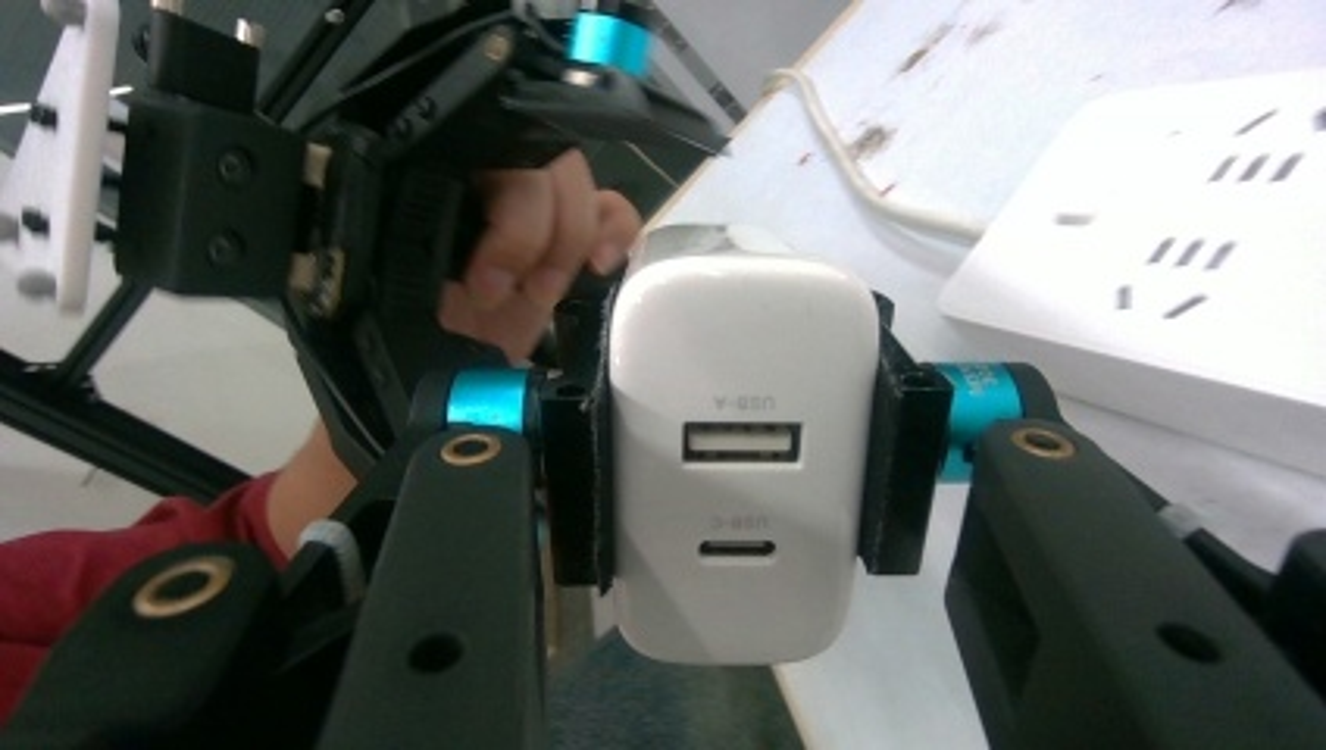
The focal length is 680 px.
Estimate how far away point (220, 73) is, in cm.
15.8
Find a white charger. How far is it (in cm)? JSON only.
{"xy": [739, 470], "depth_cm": 8.9}
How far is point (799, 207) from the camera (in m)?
0.38
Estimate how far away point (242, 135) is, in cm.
15.5
